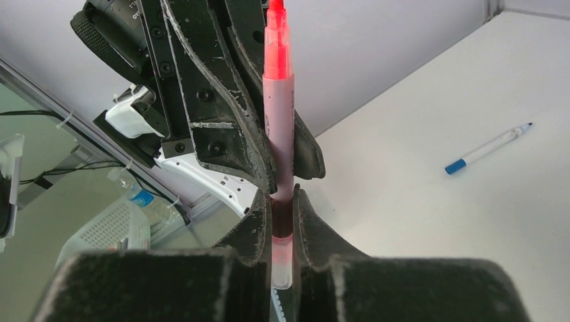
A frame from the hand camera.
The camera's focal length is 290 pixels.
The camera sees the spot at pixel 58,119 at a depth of 0.590 m.
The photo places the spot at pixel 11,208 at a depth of 0.462 m.
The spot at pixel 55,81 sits 0.574 m from the camera.
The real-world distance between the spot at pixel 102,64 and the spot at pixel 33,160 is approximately 0.261 m.
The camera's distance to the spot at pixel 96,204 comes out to 0.729 m.
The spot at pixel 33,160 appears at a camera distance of 0.614 m.
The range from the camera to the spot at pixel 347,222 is 0.560 m.
